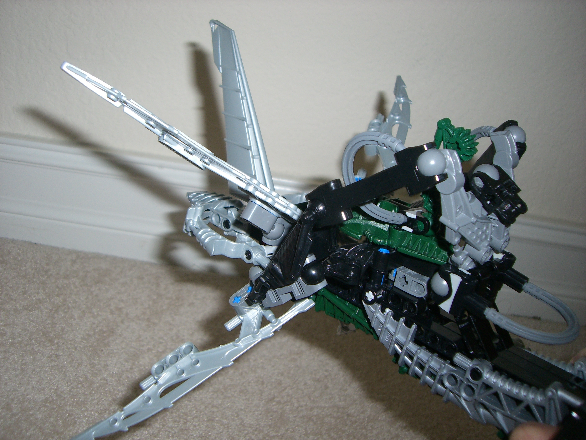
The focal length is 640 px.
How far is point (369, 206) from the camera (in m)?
0.264
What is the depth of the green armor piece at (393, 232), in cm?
29.6
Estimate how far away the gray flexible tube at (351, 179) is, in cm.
26.9
